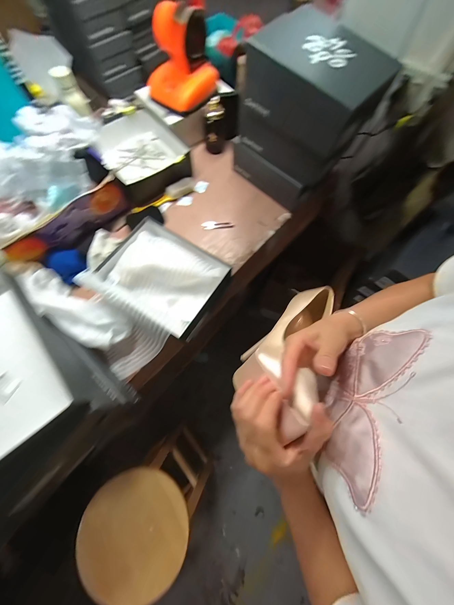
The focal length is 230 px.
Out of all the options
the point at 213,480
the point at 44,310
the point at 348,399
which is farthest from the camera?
the point at 213,480

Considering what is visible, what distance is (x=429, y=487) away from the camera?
0.564 ft

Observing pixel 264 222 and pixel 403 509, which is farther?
pixel 264 222

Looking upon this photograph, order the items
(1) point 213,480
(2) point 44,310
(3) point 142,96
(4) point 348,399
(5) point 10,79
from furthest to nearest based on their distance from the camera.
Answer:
(1) point 213,480, (3) point 142,96, (5) point 10,79, (2) point 44,310, (4) point 348,399

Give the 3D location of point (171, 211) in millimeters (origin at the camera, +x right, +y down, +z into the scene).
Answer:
(-189, -312, 771)

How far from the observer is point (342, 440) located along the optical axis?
0.241m

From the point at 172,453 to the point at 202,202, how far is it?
3.214 ft

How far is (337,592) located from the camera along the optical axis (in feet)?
0.785

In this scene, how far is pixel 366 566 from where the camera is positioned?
19.0cm

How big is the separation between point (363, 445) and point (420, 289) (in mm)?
264

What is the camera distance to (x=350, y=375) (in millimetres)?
281

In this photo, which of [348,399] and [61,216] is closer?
[348,399]

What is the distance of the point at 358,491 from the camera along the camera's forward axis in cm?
20.7

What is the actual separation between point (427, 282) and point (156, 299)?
61.2cm

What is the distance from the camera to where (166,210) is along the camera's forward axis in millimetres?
768

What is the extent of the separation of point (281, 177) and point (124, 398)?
0.758 meters

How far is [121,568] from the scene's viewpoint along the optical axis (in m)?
0.535

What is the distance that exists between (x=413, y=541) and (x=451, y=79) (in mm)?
967

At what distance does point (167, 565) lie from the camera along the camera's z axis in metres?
0.536

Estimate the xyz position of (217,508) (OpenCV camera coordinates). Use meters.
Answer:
(-0.048, 1.012, 1.109)

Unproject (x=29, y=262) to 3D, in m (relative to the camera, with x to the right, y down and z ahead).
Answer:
(-0.530, -0.108, 0.606)

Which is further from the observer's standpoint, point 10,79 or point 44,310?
point 10,79

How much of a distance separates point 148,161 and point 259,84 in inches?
19.05
